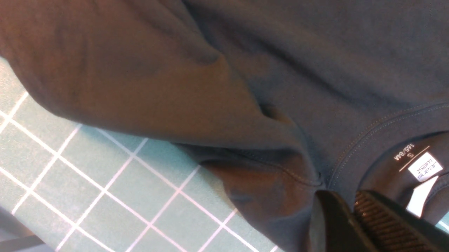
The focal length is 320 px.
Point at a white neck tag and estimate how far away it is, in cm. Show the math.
Location: (426, 167)
Edge pixels: (414, 176), (435, 159)
Size in the image = sqrt((435 - 414)^2 + (176 - 159)^2) = 27 px
Actual size: about 2.1 cm
Depth = focal length * actual size / size in the image = 320 * 2.1 / 27 = 24.9 cm
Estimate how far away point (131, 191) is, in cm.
27.4
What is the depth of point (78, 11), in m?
0.25
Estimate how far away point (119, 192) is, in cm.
27.4
